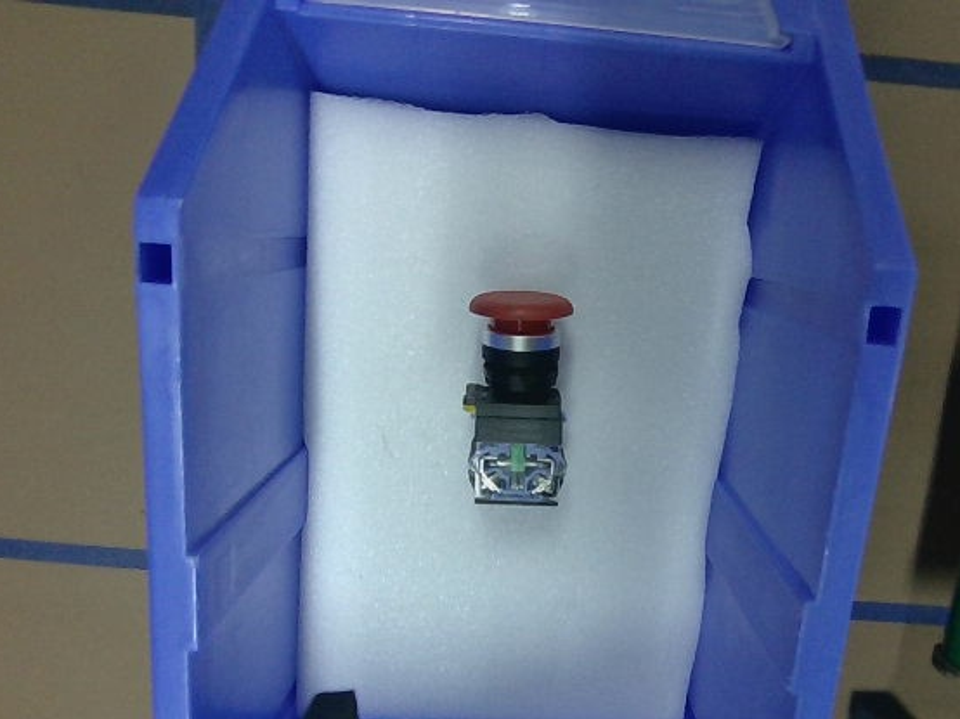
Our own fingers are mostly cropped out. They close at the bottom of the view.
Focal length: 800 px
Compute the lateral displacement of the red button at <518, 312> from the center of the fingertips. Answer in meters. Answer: 0.024m to the left, more or less.
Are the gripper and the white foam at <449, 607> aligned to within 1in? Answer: no
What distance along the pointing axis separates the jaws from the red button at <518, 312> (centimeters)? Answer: The red button at <518, 312> is 13.3cm ahead.
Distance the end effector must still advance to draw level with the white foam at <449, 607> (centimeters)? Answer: Roughly 18.3cm ahead of the tips.
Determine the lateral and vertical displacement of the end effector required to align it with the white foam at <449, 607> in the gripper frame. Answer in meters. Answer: You'd move 0.057m to the left and 0.045m down.
